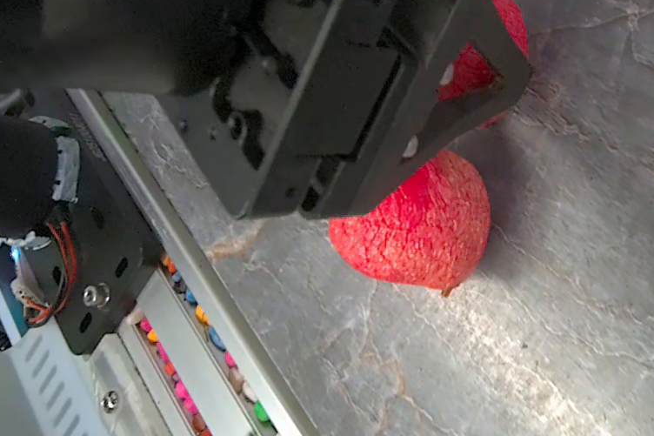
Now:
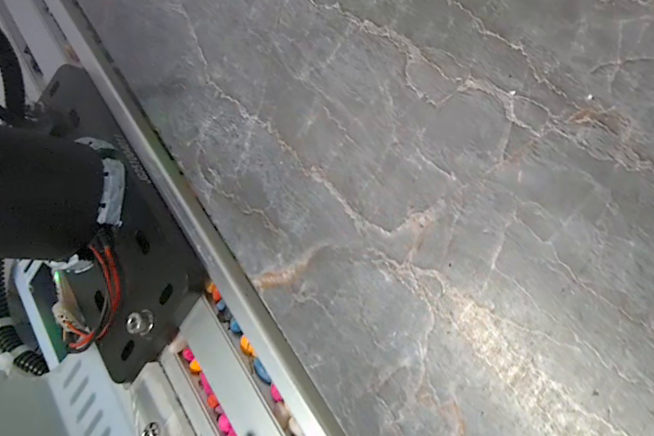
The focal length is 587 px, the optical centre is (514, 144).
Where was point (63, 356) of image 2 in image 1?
[24, 331]
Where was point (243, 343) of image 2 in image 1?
[198, 312]
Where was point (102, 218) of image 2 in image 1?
[57, 194]
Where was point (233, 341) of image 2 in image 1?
[188, 311]
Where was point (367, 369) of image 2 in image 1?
[314, 332]
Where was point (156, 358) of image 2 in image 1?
[115, 330]
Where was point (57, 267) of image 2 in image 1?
[15, 245]
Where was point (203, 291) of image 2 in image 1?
[159, 263]
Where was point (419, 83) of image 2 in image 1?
hidden
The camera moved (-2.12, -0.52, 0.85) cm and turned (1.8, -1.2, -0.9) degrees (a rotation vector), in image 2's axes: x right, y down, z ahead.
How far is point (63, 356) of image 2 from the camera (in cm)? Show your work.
Same point in image 1: (24, 331)
Lens distortion: small, but non-square pixels can throw off triangulation
Depth by eye: about 33.7 cm
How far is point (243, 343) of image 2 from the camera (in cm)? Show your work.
Same point in image 1: (198, 312)
Lens distortion: small, but non-square pixels can throw off triangulation
Depth by eye: about 28.8 cm
